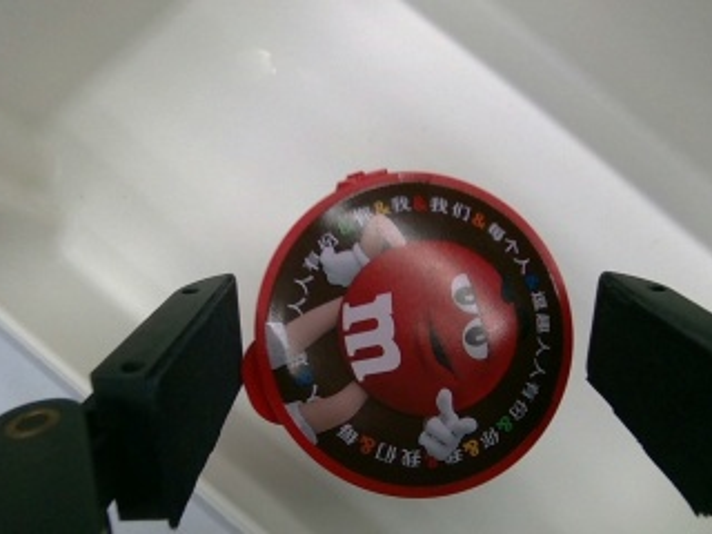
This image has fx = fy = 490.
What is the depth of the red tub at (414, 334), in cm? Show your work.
Actual size ≈ 6.2 cm
Edges: (343, 475), (484, 193)
Apparent size = sqrt((484 - 343)^2 + (475 - 193)^2) = 315 px
Depth = focal length * actual size / apparent size = 490 * 6.2 / 315 = 9.6 cm
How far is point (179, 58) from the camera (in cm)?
17.8
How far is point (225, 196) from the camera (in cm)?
17.3
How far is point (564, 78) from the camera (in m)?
0.20
